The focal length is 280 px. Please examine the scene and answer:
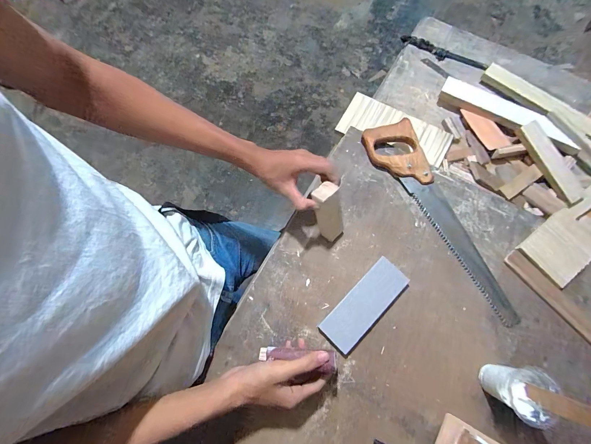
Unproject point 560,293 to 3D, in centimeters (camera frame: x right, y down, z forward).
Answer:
(46.1, 12.3, 49.4)

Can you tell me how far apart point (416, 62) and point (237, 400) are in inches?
32.03

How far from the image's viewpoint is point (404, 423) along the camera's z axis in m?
0.452

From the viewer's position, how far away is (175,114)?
1.312 ft

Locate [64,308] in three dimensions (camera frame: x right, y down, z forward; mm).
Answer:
(-181, 67, 222)

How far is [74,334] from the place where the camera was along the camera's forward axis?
0.753 feet

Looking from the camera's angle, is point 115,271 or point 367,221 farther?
point 367,221

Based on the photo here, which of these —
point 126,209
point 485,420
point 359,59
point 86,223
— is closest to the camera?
point 86,223

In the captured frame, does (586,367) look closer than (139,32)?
Yes

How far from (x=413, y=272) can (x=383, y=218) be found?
4.45 inches

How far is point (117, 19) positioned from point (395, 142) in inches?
89.91

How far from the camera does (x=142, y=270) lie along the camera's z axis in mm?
323

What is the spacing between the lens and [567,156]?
602 millimetres

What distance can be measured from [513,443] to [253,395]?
41.1 cm

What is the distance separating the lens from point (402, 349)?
48.1 cm

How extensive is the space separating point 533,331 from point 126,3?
108.44 inches

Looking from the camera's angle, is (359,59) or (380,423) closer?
(380,423)

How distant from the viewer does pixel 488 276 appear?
512 mm

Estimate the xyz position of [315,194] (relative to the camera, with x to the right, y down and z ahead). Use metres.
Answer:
(0.031, -0.043, 0.441)

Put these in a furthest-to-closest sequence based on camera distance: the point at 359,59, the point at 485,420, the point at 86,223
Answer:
1. the point at 359,59
2. the point at 485,420
3. the point at 86,223

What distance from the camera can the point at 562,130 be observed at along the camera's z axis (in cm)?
60.8

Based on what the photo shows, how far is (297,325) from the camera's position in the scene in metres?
0.492

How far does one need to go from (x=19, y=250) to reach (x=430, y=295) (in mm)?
538
